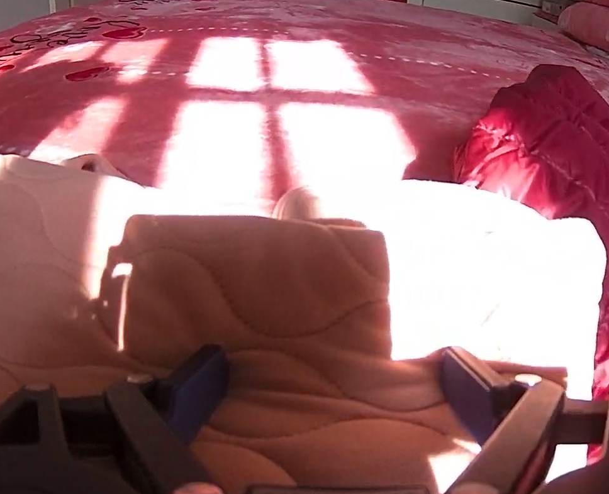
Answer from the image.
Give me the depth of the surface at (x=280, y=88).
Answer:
432 millimeters
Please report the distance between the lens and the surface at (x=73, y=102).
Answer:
402 millimeters
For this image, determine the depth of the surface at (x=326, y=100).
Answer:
408 millimeters
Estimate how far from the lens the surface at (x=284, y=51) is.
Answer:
558 millimeters
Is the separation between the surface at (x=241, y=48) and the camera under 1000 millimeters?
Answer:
yes
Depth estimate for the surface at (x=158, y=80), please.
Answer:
451 millimeters
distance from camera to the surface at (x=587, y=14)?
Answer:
1031 millimeters
